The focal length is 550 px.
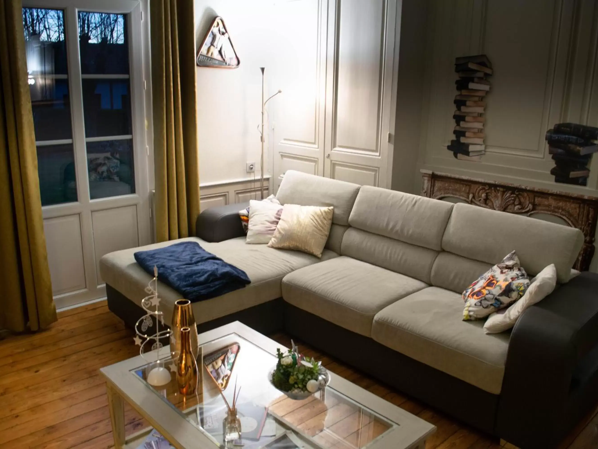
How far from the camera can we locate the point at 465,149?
13.2 ft

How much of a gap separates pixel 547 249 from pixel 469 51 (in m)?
1.75

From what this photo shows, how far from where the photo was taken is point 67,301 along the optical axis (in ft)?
12.6

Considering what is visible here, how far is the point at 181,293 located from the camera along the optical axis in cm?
302

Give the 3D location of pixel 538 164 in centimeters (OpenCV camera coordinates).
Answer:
(159, -40, 366)

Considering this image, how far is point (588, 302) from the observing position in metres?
2.58

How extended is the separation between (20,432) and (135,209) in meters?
1.91

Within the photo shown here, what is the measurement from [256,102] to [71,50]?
1.62m

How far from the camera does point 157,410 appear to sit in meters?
2.04

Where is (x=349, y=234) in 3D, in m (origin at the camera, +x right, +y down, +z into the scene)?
(0.35, 0.07, 3.75)

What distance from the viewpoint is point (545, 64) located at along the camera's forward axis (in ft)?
11.6

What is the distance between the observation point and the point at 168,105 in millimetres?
3906

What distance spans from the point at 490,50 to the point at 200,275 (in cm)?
250

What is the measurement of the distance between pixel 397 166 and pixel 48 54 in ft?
8.34

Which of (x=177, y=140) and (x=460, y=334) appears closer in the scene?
(x=460, y=334)

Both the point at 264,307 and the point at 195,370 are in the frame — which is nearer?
the point at 195,370

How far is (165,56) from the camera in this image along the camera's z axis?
12.5ft

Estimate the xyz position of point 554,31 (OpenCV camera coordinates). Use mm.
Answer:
(1603, -1214, 3461)

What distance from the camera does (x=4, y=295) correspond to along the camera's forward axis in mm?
3411

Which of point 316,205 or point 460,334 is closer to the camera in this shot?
point 460,334

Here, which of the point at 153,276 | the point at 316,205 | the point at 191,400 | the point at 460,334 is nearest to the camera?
the point at 191,400

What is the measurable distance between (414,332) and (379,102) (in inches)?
81.7

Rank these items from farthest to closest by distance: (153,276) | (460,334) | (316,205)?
1. (316,205)
2. (153,276)
3. (460,334)
